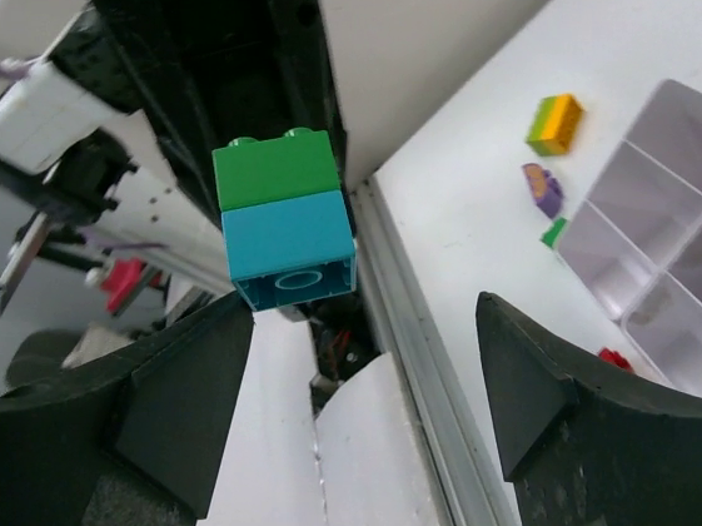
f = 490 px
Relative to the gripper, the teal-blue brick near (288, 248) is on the left.
